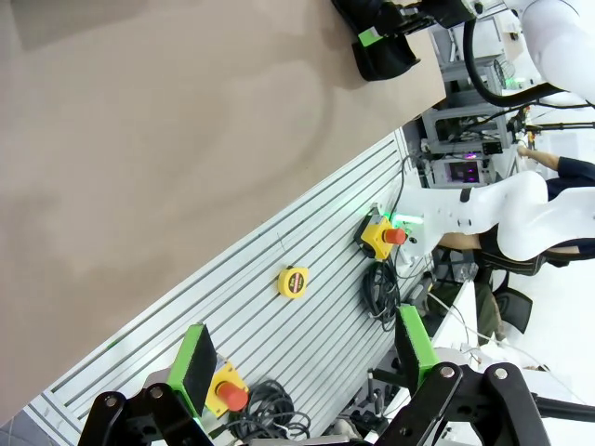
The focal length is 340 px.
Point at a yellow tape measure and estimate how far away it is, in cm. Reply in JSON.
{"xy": [293, 282], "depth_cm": 63.5}
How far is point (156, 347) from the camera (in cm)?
47.1
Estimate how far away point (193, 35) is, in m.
0.336
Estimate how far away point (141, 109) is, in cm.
30.7
